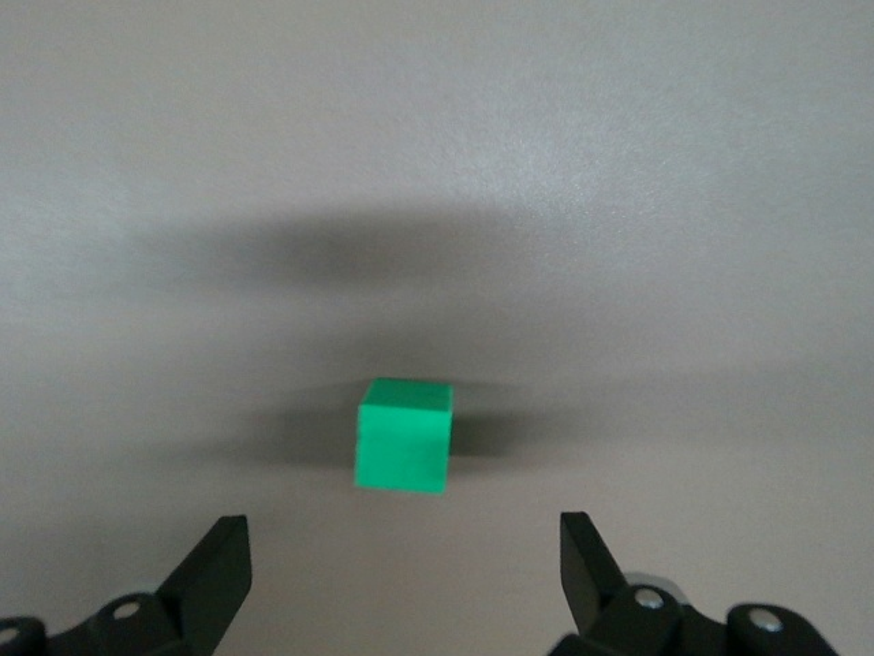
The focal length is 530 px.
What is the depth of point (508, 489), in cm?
24.7
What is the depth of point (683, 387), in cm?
23.3
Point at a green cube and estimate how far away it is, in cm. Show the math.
Location: (404, 416)
Edges: (399, 490), (408, 380)
Size in the image = sqrt((408 - 399)**2 + (490 - 380)**2) = 110 px
Physical size ~ 4.7 cm
Depth = focal length * physical size / size in the image = 530 * 4.7 / 110 = 22.6 cm
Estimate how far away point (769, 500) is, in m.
0.243
